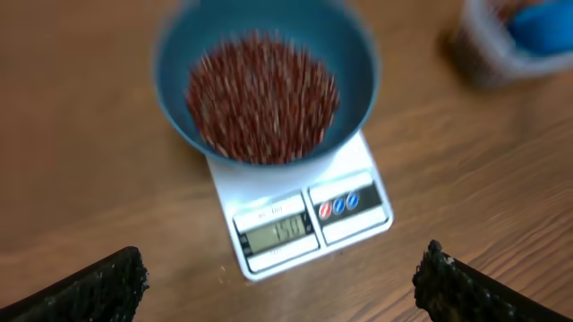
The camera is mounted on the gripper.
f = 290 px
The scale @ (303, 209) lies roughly 18 cm from the fingertips.
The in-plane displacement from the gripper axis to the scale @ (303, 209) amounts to 1 cm right and 9 cm down.
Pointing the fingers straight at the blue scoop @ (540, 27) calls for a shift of 26 cm right and 7 cm up.
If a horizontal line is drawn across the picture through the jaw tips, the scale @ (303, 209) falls above it.
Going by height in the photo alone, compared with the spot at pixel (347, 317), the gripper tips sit higher.
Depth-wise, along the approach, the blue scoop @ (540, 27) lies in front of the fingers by 26 cm.
